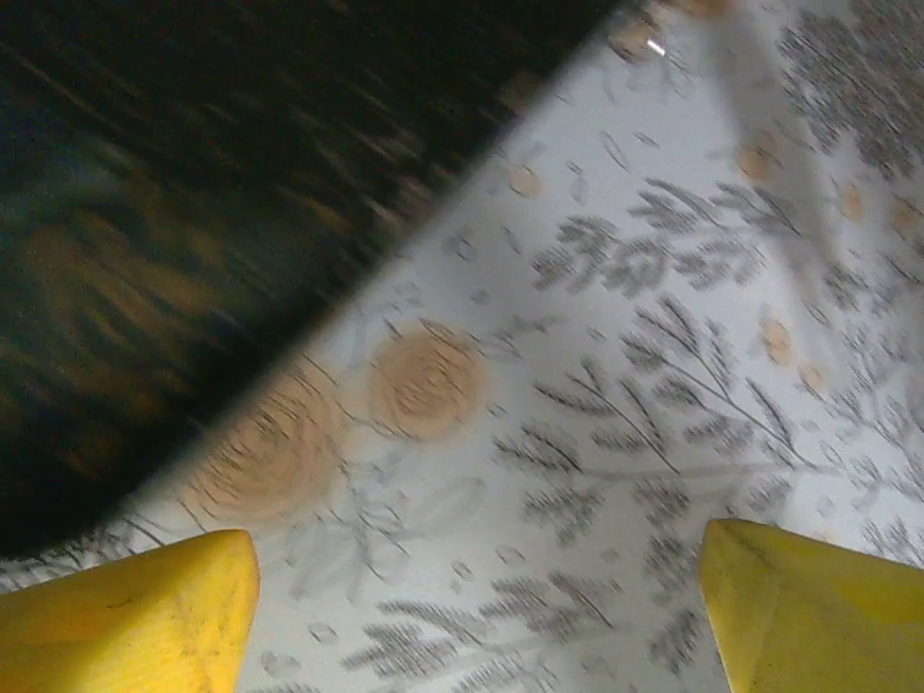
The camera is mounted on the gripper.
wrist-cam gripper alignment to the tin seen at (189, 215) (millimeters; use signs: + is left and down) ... 66, -43
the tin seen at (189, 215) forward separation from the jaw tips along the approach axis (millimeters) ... 59
